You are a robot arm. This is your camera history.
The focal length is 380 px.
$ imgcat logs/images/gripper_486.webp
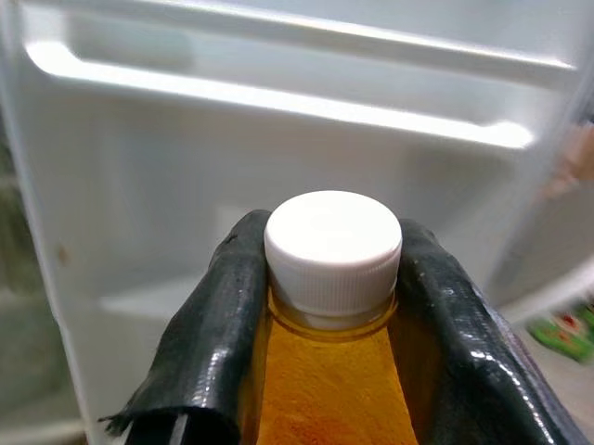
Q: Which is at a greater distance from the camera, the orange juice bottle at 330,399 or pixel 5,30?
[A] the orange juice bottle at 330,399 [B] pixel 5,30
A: B
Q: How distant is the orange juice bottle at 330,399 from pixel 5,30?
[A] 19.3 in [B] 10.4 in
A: B
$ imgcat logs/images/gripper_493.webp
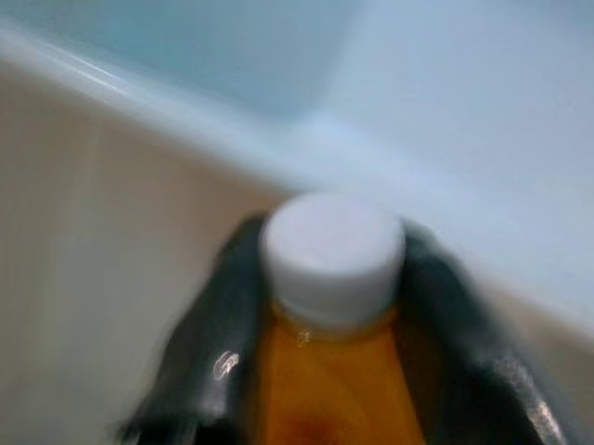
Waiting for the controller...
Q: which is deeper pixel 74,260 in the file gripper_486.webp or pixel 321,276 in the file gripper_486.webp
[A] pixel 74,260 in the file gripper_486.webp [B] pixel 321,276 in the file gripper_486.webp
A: A
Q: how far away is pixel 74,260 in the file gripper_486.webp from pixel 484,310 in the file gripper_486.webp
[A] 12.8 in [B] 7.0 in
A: A
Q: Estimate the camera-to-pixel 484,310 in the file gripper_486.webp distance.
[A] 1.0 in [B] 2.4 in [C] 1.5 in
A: B
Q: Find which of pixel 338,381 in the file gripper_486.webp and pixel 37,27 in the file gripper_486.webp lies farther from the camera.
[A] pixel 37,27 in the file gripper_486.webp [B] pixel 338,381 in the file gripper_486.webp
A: A
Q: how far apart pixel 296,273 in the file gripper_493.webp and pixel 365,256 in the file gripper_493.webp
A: 0.5 in.
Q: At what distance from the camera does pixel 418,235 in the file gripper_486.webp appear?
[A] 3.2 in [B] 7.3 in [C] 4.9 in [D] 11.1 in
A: A
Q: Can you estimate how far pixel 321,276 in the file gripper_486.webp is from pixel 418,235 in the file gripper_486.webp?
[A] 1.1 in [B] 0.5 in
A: A
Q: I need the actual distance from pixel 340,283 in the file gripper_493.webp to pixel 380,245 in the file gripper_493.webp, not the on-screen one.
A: 0.4 in.
